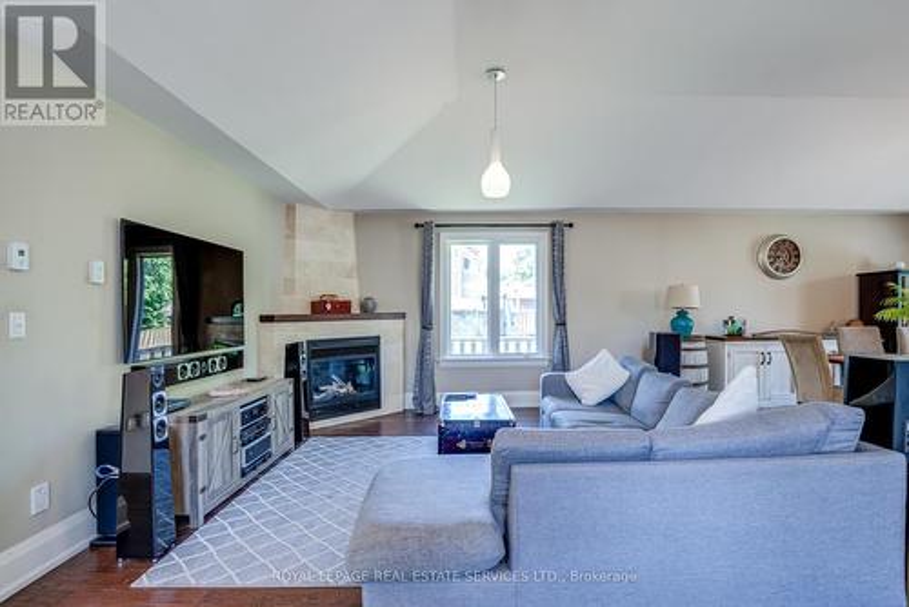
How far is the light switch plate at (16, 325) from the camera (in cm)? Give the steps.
Endpoints: (17, 311), (17, 339)
Real span ~ 12.8 cm
Span in pixels = 339 - 311 = 28 px
Focal length ~ 490 px
Distance from the camera = focal length * real span / span in pixels = 490 * 12.8 / 28 = 224.0 cm
